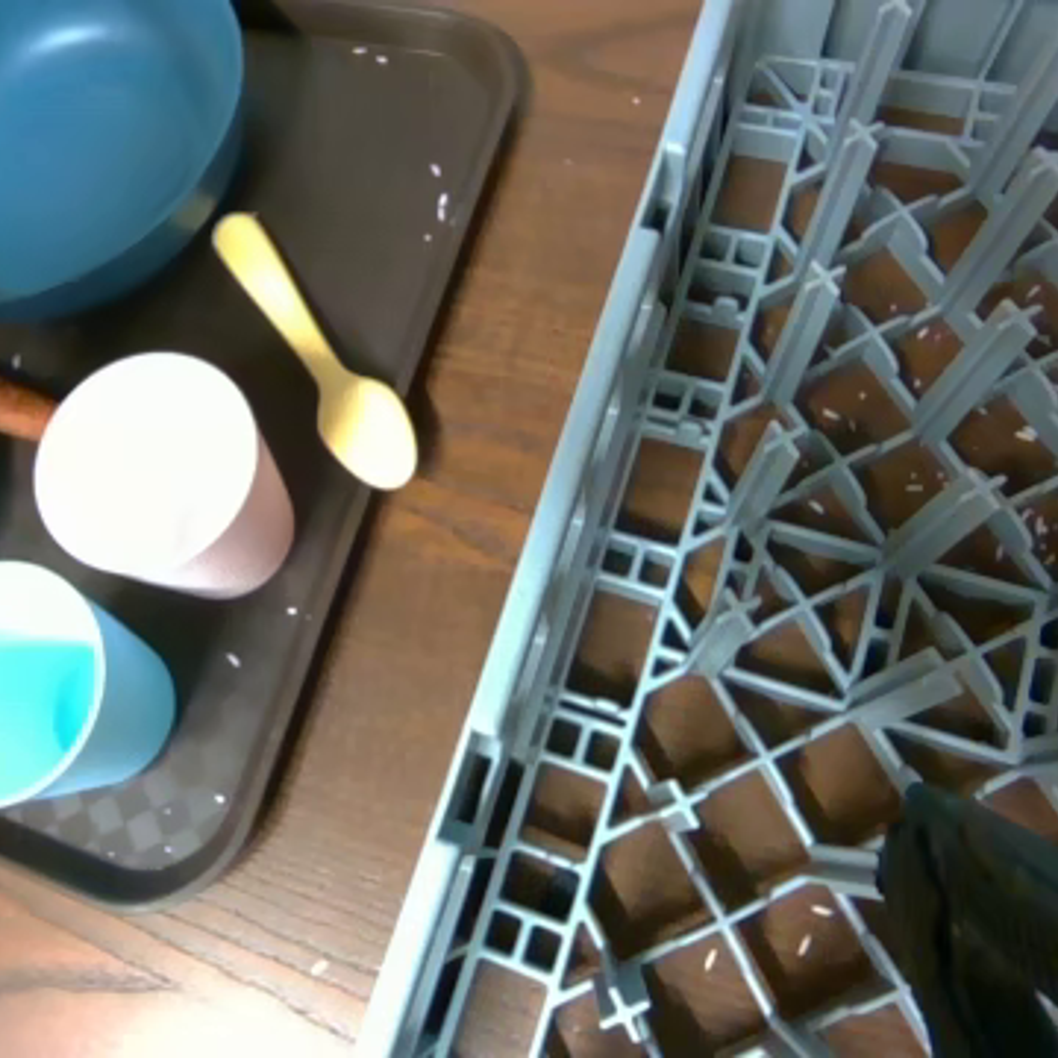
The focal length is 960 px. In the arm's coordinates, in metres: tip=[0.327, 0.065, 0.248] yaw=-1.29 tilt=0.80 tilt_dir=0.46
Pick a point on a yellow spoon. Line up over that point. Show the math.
Yellow spoon: pixel (362, 424)
Where the gripper would land: (533, 874)
Error right in the picture: about -0.058 m
Error up in the picture: about 0.164 m
Picture right, in the arm's axes = (cos(yaw), sin(yaw)) = (cos(-1.29), sin(-1.29)) = (0.277, -0.961)
Picture up, in the arm's axes = (-sin(yaw), cos(yaw)) = (0.961, 0.277)
Move = error right * picture right + error up * picture up = -0.058 * (0.277, -0.961) + 0.164 * (0.961, 0.277) = (0.142, 0.101) m
Goal = tip + move = (0.327, 0.065) + (0.142, 0.101) = (0.469, 0.166) m
Length of the move = sqrt(0.142^2 + 0.101^2) = 0.174 m
Lined up to begin with (within 0.02 m)? 0.174 >= 0.02, so no
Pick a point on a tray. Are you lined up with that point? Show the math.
Tray: pixel (383, 92)
Where the gripper would land: (533, 874)
Error right in the picture: about -0.055 m
Error up in the picture: about 0.344 m
Picture right, in the arm's axes = (cos(yaw), sin(yaw)) = (cos(-1.29), sin(-1.29)) = (0.277, -0.961)
Picture up, in the arm's axes = (-sin(yaw), cos(yaw)) = (0.961, 0.277)
Move = error right * picture right + error up * picture up = -0.055 * (0.277, -0.961) + 0.344 * (0.961, 0.277) = (0.315, 0.148) m
Goal = tip + move = (0.327, 0.065) + (0.315, 0.148) = (0.642, 0.213) m
Length of the move = sqrt(0.315^2 + 0.148^2) = 0.348 m
Lined up (within 0.02 m)? 0.348 >= 0.02, so no
